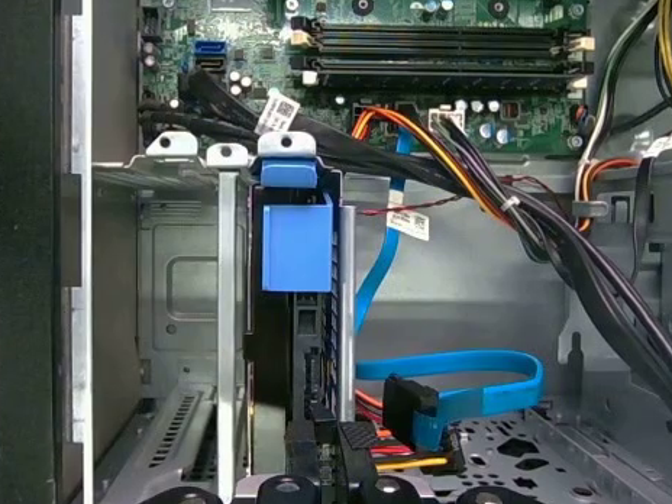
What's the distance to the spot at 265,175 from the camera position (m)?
0.166 meters.
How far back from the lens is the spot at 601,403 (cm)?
32.1 centimeters.
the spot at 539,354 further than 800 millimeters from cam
No.
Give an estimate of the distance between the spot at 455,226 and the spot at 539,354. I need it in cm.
9.0 centimeters.
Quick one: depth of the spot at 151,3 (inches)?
11.7 inches.
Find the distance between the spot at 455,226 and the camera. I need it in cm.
34.1 centimeters.
